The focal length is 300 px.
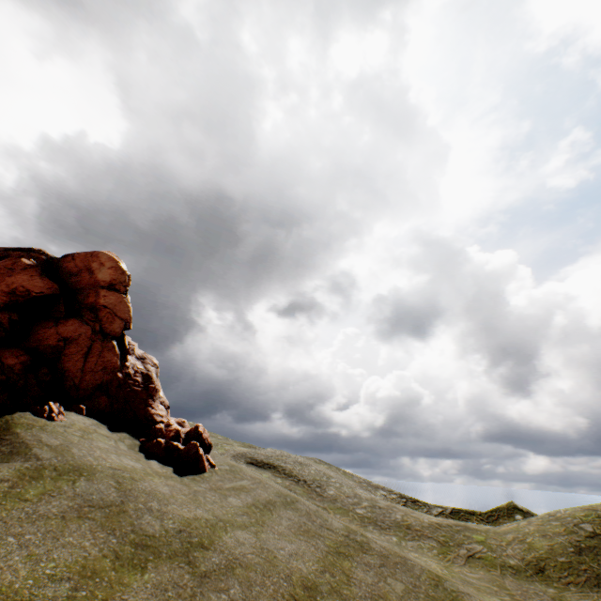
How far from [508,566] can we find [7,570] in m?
28.9

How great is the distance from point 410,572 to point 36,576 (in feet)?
35.6

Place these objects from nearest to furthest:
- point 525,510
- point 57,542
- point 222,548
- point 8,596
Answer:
1. point 8,596
2. point 57,542
3. point 222,548
4. point 525,510

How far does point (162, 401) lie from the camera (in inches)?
691

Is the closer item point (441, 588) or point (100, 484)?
point (100, 484)

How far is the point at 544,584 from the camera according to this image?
19094 millimetres

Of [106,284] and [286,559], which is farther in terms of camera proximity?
[106,284]

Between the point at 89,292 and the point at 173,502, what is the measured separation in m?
11.0

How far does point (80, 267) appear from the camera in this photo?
15641 millimetres

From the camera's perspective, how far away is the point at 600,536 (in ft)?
72.0

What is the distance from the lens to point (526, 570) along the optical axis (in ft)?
67.3

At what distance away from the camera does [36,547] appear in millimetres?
5836

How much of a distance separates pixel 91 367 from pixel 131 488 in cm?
769

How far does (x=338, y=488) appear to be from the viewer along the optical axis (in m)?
32.0

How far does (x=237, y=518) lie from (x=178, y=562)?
11.1ft

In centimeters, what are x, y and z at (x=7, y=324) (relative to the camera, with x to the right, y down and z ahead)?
(-1205, 99, 1238)

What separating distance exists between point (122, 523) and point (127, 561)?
3.80 ft

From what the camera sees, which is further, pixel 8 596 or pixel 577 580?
pixel 577 580

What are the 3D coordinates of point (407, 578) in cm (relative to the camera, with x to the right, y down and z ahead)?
(353, 923, 996)

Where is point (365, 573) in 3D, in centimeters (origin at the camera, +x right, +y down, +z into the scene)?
(209, 872, 961)

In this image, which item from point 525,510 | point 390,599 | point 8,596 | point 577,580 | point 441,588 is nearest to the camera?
point 8,596

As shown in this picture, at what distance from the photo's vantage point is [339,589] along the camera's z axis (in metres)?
8.43

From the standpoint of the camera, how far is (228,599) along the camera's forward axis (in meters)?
6.61
